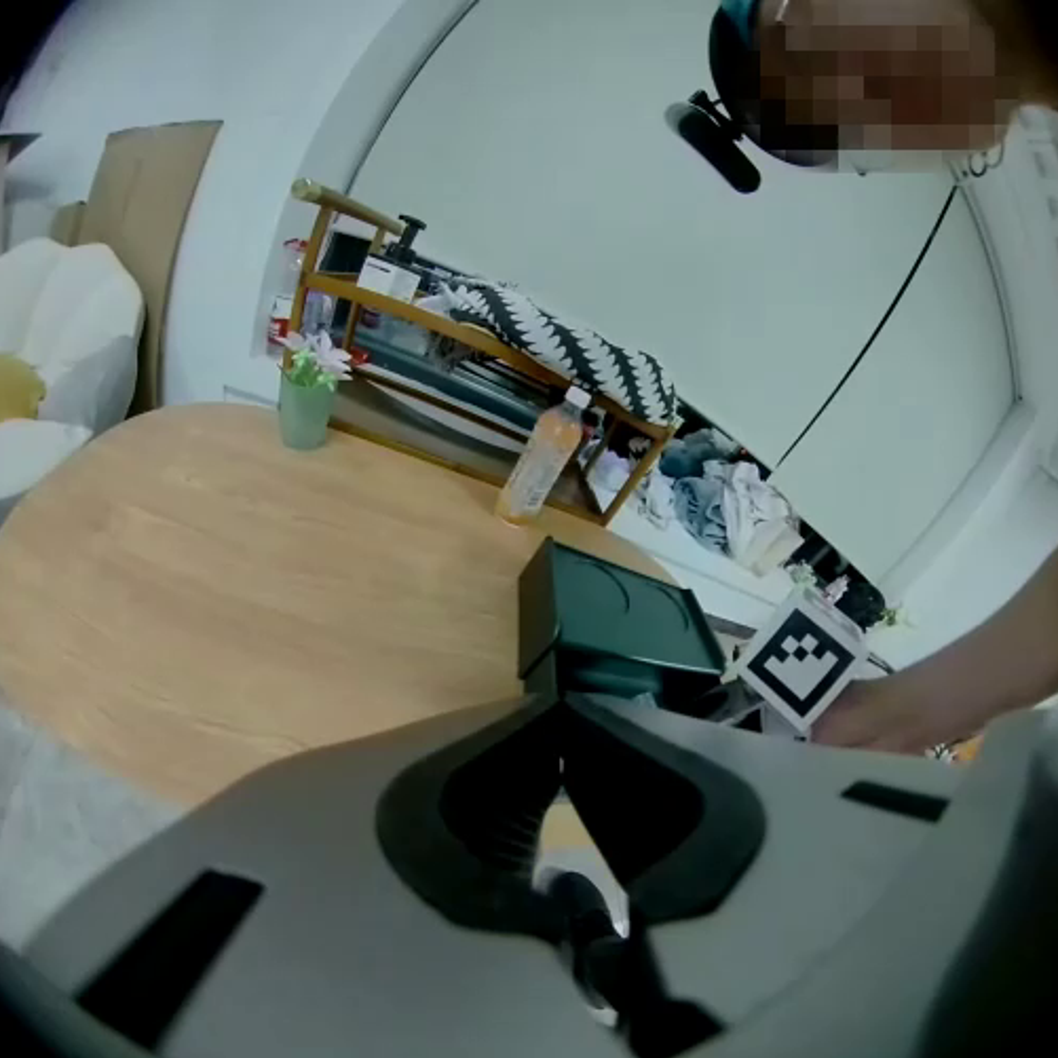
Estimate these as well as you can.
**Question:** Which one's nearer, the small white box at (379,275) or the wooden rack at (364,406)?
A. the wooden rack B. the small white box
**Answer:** B

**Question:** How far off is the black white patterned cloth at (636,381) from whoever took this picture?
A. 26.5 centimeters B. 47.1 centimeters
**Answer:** B

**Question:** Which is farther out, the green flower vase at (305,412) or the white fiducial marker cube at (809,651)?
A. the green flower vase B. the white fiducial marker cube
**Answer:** A

